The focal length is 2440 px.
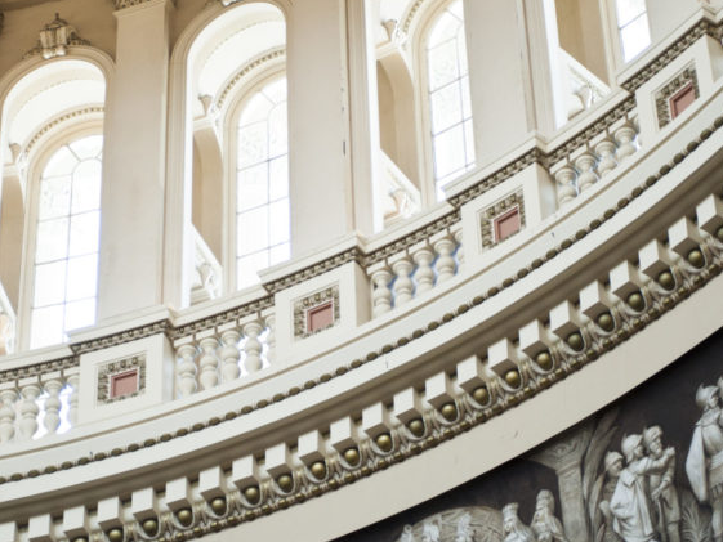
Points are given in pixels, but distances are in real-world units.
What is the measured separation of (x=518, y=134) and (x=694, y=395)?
422 centimetres

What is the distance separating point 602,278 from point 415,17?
6.37 metres

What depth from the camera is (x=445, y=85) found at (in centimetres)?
2437

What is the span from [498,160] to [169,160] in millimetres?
4699

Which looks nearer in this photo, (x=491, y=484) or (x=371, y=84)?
(x=491, y=484)

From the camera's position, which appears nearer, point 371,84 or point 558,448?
point 558,448

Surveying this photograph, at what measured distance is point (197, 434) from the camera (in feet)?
69.2

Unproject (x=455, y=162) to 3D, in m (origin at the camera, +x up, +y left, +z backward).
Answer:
(1.05, -0.91, -23.72)

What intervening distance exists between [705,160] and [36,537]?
6918 mm

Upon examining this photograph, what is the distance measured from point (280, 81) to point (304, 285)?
14.6 ft

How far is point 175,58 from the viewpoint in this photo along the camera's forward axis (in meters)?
25.3

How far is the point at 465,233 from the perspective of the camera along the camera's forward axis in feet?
68.8

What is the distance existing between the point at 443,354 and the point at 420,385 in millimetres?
337

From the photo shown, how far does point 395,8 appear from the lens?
24888mm

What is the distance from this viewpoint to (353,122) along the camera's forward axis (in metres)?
23.5

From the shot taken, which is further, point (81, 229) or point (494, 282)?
point (81, 229)

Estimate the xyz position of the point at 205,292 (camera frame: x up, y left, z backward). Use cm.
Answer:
(-22, 157, -2453)

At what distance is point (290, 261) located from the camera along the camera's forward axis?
22.1 m

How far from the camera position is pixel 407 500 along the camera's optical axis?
19968 mm

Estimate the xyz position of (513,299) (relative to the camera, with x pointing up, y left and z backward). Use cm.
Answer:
(-22, -121, -1961)

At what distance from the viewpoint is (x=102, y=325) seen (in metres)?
22.8
